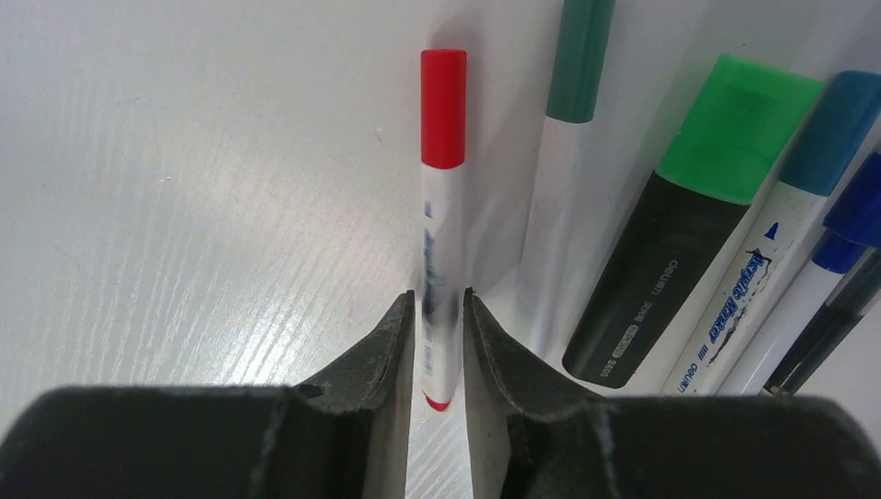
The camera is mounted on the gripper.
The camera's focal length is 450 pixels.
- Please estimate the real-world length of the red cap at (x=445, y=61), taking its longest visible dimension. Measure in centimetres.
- 3.1 cm.
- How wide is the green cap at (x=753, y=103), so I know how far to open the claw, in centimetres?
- 2.4 cm.
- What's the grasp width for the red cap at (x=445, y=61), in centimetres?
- 1.1 cm.
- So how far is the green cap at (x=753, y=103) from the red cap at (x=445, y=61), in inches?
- 3.0 in.
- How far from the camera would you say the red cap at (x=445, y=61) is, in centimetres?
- 11.3 cm.
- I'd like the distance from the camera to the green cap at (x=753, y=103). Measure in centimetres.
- 10.7 cm.
